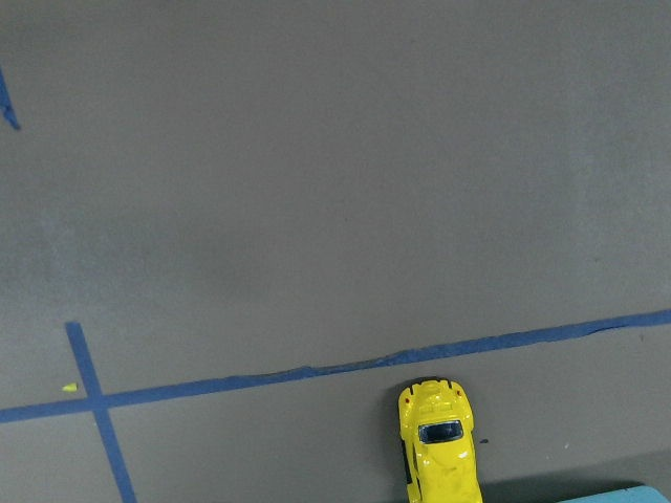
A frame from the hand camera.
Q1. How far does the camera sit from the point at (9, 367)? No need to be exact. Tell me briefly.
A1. The point at (9, 367) is at a depth of 0.32 m.

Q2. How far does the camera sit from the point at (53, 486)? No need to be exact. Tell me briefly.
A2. The point at (53, 486) is at a depth of 0.34 m.

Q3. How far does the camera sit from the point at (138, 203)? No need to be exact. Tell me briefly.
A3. The point at (138, 203) is at a depth of 0.29 m.

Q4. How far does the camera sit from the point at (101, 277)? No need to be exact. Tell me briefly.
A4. The point at (101, 277) is at a depth of 0.30 m.

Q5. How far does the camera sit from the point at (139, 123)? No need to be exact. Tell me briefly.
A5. The point at (139, 123) is at a depth of 0.28 m.

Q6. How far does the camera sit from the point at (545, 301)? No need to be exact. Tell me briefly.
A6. The point at (545, 301) is at a depth of 0.31 m.

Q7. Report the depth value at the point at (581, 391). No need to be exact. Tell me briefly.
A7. From the lens, the point at (581, 391) is about 0.32 m away.

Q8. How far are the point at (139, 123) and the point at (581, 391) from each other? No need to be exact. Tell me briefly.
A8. The estimated distance from the point at (581, 391) to the point at (139, 123) is 0.33 m.

